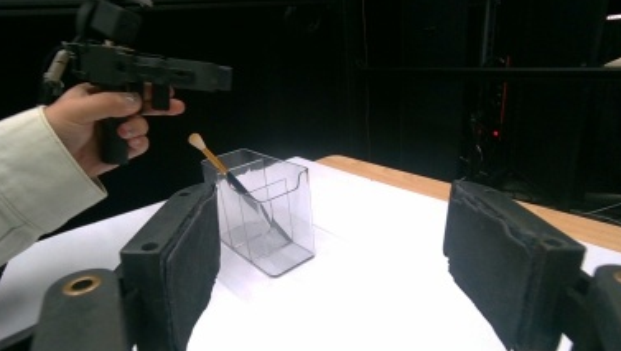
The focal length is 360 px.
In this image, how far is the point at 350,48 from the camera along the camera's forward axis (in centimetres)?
149.8

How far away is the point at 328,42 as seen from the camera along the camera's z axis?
1.559 m

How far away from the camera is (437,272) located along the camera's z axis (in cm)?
34.9

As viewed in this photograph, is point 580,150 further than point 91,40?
Yes

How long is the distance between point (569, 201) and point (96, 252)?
1.709 m

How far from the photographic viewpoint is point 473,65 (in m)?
1.961

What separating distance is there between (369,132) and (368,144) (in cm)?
5.5

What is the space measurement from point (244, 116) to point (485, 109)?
4.427 feet

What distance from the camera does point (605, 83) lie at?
0.923 meters

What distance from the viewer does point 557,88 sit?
151.5cm

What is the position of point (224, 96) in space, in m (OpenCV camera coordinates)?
(-0.313, -0.289, 1.307)

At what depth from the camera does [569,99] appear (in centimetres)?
144.0

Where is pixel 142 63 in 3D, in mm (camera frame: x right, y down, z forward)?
(-140, -93, 296)

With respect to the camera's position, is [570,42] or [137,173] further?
[570,42]

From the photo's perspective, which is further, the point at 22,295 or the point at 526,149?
the point at 526,149

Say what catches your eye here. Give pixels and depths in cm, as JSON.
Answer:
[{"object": "holder", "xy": [262, 211], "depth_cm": 33.5}, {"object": "thin dark brush", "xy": [226, 172], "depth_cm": 37.6}]

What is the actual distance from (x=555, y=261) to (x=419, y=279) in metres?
0.295

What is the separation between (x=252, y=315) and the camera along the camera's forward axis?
1.024ft
